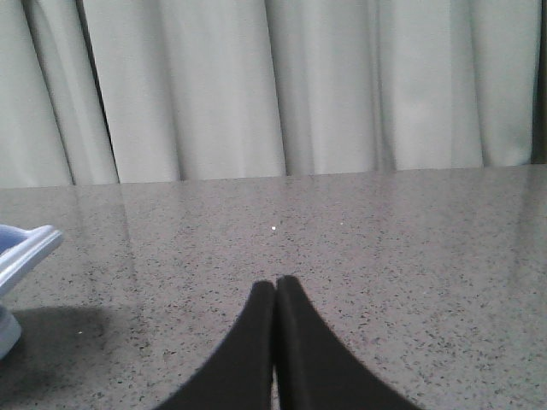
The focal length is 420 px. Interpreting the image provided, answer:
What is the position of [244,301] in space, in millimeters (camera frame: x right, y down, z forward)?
(-25, 81, 321)

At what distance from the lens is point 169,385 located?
242 millimetres

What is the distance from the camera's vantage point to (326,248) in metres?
0.40

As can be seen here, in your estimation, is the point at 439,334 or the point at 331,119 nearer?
the point at 439,334

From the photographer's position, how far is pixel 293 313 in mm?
92

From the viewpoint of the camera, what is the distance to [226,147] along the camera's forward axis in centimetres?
65.6

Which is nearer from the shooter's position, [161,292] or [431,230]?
[161,292]

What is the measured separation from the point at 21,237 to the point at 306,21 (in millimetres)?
469

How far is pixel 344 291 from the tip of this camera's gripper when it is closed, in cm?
21.8

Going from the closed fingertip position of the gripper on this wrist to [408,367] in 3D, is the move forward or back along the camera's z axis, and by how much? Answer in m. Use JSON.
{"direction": "forward", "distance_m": 0.126}

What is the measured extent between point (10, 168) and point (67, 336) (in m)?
0.50

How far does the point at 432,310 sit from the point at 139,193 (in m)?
0.45

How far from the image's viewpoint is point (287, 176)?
0.65 meters

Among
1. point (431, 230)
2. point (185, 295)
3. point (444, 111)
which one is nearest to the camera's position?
point (185, 295)

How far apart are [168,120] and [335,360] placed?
61.7cm

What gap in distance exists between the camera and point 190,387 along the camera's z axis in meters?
0.07

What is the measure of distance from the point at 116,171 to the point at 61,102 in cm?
12.9

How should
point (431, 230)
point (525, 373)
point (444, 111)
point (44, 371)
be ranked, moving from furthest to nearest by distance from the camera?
point (444, 111) → point (431, 230) → point (44, 371) → point (525, 373)

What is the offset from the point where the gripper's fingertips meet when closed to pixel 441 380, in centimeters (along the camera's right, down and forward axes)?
(9.0, 7.0, 11.5)

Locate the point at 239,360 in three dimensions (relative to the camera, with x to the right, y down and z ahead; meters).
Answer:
(-0.007, 0.029, 0.075)

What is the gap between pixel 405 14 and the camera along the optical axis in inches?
22.81

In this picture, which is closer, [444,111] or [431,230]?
[431,230]

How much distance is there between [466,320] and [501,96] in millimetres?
456

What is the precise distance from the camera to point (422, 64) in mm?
595

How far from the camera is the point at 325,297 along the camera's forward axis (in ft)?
1.04

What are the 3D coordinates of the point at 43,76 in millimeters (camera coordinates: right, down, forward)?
(-353, -181, 637)

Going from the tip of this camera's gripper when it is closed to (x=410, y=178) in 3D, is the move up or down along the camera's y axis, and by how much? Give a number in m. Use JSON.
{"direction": "up", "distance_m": 0.056}
